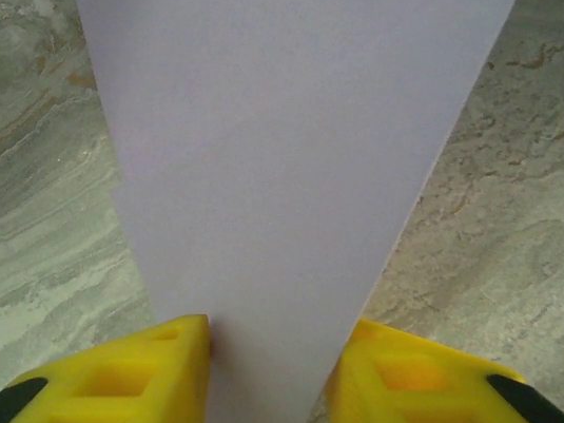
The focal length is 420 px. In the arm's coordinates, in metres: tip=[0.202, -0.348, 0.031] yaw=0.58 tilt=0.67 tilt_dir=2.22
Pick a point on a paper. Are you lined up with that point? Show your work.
Paper: pixel (284, 138)
Spot straight below the gripper: (262, 336)
Gap right in the picture ≈ 0.005 m
Gap up in the picture ≈ 0.047 m
Picture right, in the arm's axes = (cos(yaw), sin(yaw)) = (cos(0.58), sin(0.58)) = (0.836, 0.548)
Picture up, in the arm's axes = (-sin(yaw), cos(yaw)) = (-0.548, 0.836)
Move = gap right × picture right + gap up × picture up = 0.005 × (0.836, 0.548) + 0.047 × (-0.548, 0.836) = (-0.022, 0.042) m
New position = tip + move = (0.202, -0.348) + (-0.022, 0.042) = (0.180, -0.306) m
Distance to move = √((-0.022)² + 0.042²) = 0.047 m
Lined up (within 0.02 m)? 0.047 ≥ 0.02, so no
